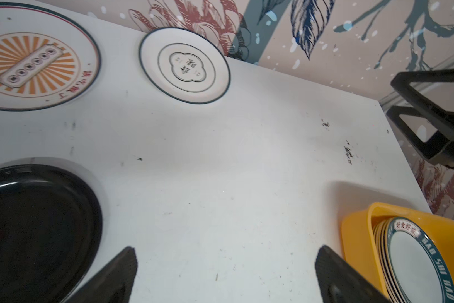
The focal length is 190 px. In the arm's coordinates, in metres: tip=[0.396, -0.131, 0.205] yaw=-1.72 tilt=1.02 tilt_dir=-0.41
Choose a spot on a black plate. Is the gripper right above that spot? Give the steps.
Black plate: pixel (25, 238)
Going straight down, the gripper lands at: (166, 257)
Offset right in the image ≈ -0.146 m
Offset up in the image ≈ 0.016 m
Image right, in the arm's axes = (cos(yaw), sin(yaw)) = (cos(-1.72), sin(-1.72)) = (-0.149, -0.989)
Image up, in the arm's axes = (-sin(yaw), cos(yaw)) = (0.989, -0.149)
Move = offset right · image right + offset up · image up = -0.146 · (-0.149, -0.989) + 0.016 · (0.989, -0.149) = (0.038, 0.142) m
New position = tip + move = (0.396, -0.131) + (0.038, 0.142) = (0.434, 0.011) m
Length of the move = √(0.038² + 0.142²) = 0.147 m
Lined up (within 0.02 m)? 0.147 ≥ 0.02, so no
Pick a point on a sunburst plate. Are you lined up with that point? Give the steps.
Sunburst plate: pixel (25, 57)
Going straight down, the gripper lands at: (166, 257)
Offset right in the image ≈ -0.233 m
Offset up in the image ≈ 0.238 m
Image right, in the arm's axes = (cos(yaw), sin(yaw)) = (cos(-1.72), sin(-1.72)) = (-0.149, -0.989)
Image up, in the arm's axes = (-sin(yaw), cos(yaw)) = (0.989, -0.149)
Move = offset right · image right + offset up · image up = -0.233 · (-0.149, -0.989) + 0.238 · (0.989, -0.149) = (0.270, 0.195) m
New position = tip + move = (0.396, -0.131) + (0.270, 0.195) = (0.666, 0.064) m
Length of the move = √(0.270² + 0.195²) = 0.333 m
Lined up (within 0.02 m)? 0.333 ≥ 0.02, so no
